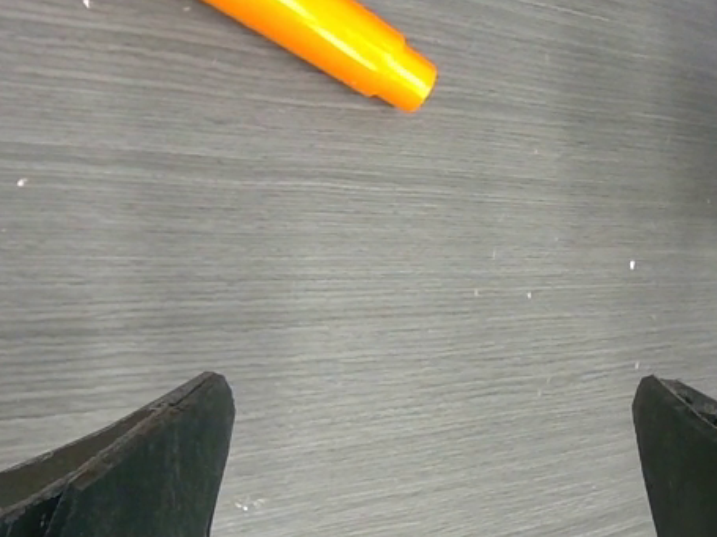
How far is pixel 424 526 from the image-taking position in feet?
1.102

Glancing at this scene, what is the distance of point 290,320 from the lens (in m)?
0.310

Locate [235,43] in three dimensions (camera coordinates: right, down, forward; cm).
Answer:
(-5.0, -9.4, 30.2)

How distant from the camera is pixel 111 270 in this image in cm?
28.2

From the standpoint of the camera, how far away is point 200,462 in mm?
131

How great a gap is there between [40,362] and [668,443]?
0.233m

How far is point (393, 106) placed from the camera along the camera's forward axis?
1.085 ft

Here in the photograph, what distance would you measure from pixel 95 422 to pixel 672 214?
33.9 cm

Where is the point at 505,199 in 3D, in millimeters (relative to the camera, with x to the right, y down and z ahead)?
(78, -37, 356)

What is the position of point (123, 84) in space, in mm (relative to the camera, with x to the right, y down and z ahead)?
(-90, -71, 284)

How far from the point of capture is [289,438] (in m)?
0.309

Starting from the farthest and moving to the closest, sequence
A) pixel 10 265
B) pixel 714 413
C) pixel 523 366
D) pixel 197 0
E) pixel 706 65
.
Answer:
1. pixel 706 65
2. pixel 523 366
3. pixel 197 0
4. pixel 10 265
5. pixel 714 413

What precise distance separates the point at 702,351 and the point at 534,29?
232mm

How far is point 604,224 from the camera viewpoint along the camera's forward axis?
1.264 feet

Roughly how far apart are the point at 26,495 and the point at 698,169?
0.431m

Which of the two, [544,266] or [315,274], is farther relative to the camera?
[544,266]

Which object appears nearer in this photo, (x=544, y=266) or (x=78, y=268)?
(x=78, y=268)

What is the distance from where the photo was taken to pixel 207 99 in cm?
29.7

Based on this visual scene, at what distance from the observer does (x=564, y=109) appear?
1.224ft

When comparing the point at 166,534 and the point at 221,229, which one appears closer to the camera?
the point at 166,534

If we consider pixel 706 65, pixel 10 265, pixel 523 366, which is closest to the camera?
pixel 10 265

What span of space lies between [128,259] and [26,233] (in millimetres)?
36

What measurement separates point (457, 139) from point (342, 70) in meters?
0.075
